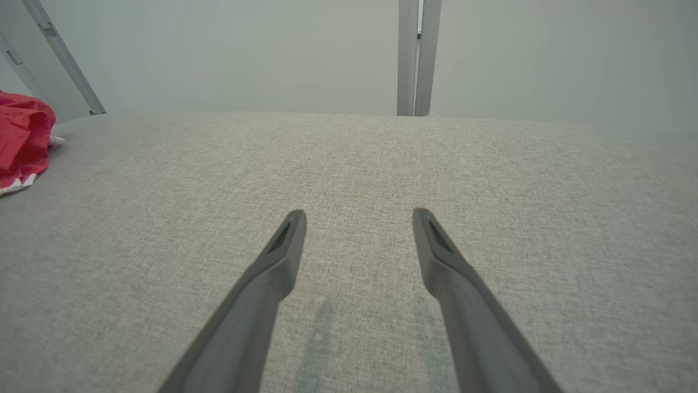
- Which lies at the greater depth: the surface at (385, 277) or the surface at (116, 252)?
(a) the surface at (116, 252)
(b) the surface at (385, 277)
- a
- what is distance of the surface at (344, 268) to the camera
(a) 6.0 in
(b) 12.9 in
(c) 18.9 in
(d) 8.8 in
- a
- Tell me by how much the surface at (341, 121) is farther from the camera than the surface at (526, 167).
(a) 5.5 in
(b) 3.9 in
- b
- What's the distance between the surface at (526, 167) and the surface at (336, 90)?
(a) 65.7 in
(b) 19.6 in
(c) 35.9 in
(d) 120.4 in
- b
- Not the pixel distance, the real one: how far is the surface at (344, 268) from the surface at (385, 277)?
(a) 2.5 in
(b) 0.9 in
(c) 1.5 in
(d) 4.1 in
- b
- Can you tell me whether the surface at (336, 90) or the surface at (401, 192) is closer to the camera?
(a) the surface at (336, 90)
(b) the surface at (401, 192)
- b
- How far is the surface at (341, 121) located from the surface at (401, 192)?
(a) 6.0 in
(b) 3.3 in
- a
